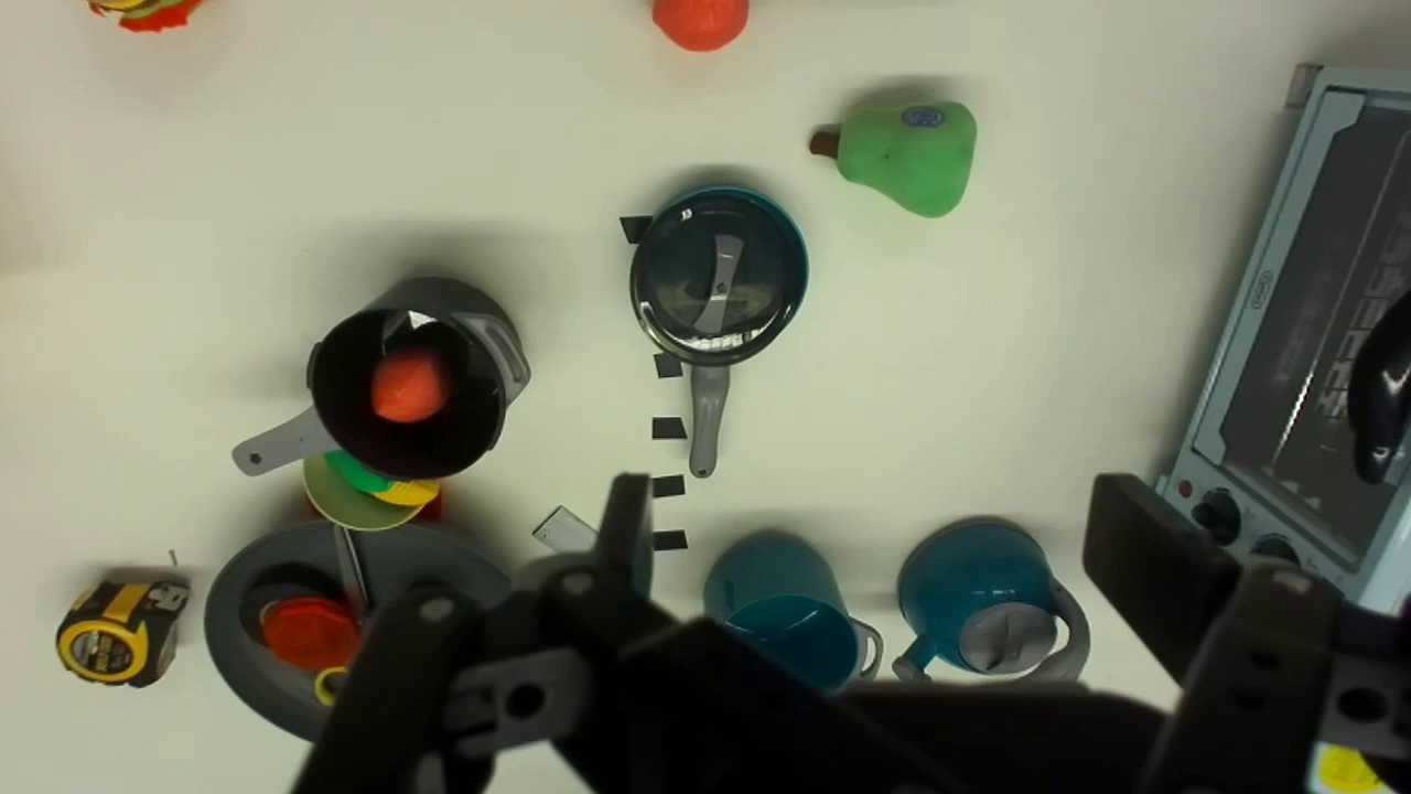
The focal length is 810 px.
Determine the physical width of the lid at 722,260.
Looks like 118 millimetres.
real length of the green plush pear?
It's about 78 millimetres long.
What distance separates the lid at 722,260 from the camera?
About 519 millimetres from the camera.
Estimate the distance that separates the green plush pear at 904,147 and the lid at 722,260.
That's roughly 129 millimetres.
